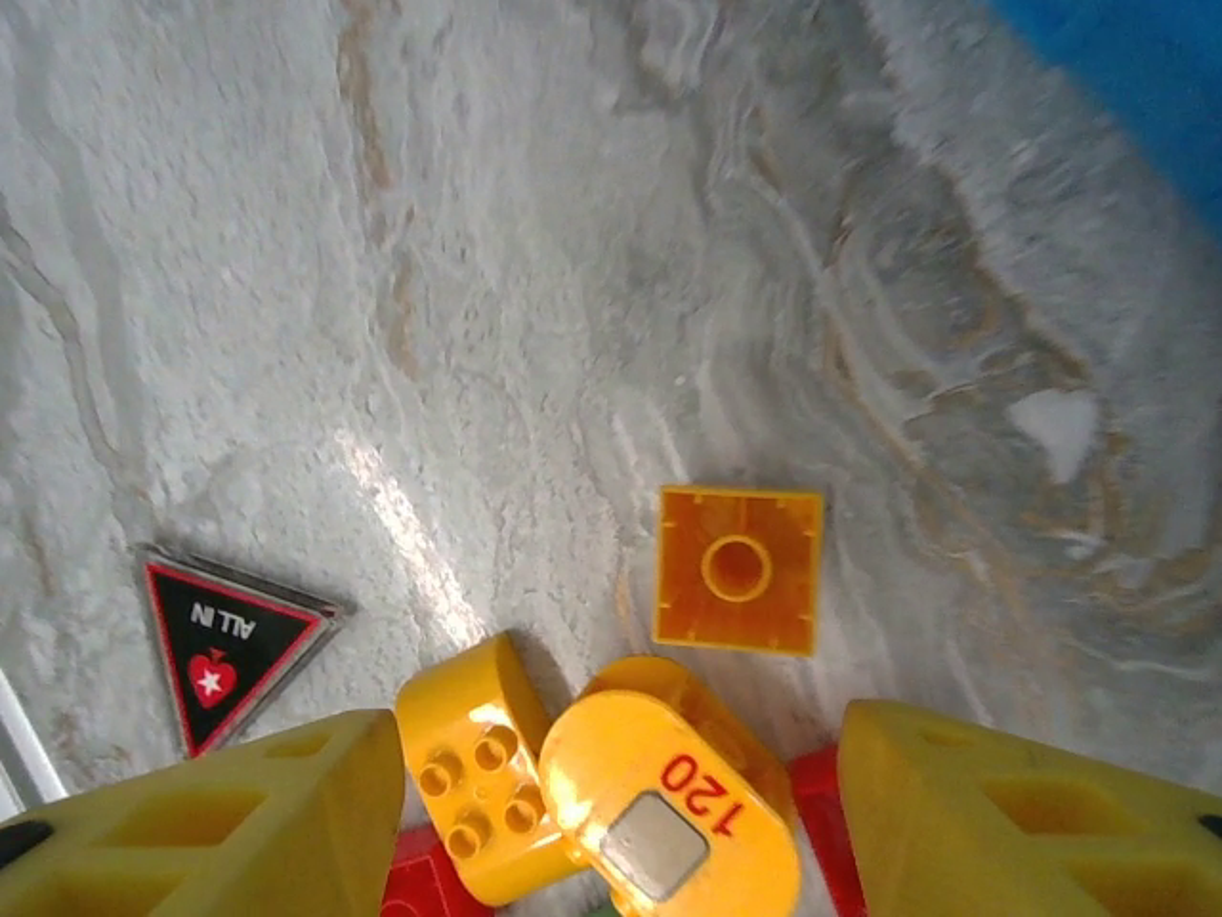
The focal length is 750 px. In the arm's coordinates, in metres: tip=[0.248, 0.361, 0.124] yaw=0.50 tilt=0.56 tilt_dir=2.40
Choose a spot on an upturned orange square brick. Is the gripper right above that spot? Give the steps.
Upturned orange square brick: pixel (736, 568)
Where the gripper would land: (678, 654)
Gap right in the image ≈ 0.013 m
Gap up in the image ≈ 0.017 m
Image right, in the arm's axes = (cos(yaw), sin(yaw)) = (cos(0.50), sin(0.50)) = (0.878, 0.479)
Image up, in the arm's axes = (-sin(yaw), cos(yaw)) = (-0.479, 0.878)
Move = gap right × image right + gap up × image up = 0.013 × (0.878, 0.479) + 0.017 × (-0.479, 0.878) = (0.003, 0.021) m
Target = tip + move = (0.248, 0.361) + (0.003, 0.021) = (0.251, 0.382) m
Distance to move = √(0.003² + 0.021²) = 0.021 m
Lined up (within 0.02 m)? 0.021 ≥ 0.02, so no
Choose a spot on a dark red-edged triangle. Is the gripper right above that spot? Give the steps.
Dark red-edged triangle: pixel (218, 639)
Where the gripper would land: (678, 654)
Gap right in the image ≈ -0.133 m
Gap up in the image ≈ -0.004 m
Image right, in the arm's axes = (cos(yaw), sin(yaw)) = (cos(0.50), sin(0.50)) = (0.878, 0.479)
Image up, in the arm's axes = (-sin(yaw), cos(yaw)) = (-0.479, 0.878)
Move = gap right × image right + gap up × image up = -0.133 × (0.878, 0.479) + (-0.004) × (-0.479, 0.878) = (-0.115, -0.067) m
Target = tip + move = (0.248, 0.361) + (-0.115, -0.067) = (0.133, 0.294) m
Distance to move = √((-0.115)² + (-0.067)²) = 0.133 m
Lined up (within 0.02 m)? 0.133 ≥ 0.02, so no
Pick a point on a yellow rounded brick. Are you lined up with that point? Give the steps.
Yellow rounded brick: pixel (470, 788)
Where the gripper would land: (678, 654)
Gap right in the image ≈ -0.053 m
Gap up in the image ≈ -0.037 m
Image right, in the arm's axes = (cos(yaw), sin(yaw)) = (cos(0.50), sin(0.50)) = (0.878, 0.479)
Image up, in the arm's axes = (-sin(yaw), cos(yaw)) = (-0.479, 0.878)
Move = gap right × image right + gap up × image up = -0.053 × (0.878, 0.479) + (-0.037) × (-0.479, 0.878) = (-0.029, -0.058) m
Target = tip + move = (0.248, 0.361) + (-0.029, -0.058) = (0.219, 0.303) m
Distance to move = √((-0.029)² + (-0.058)²) = 0.065 m
Lined up (within 0.02 m)? 0.065 ≥ 0.02, so no
